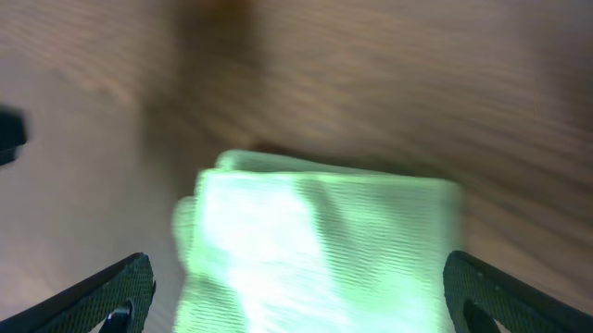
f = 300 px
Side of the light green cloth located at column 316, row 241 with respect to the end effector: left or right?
Right
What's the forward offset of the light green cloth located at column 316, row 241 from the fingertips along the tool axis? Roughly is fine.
2 in
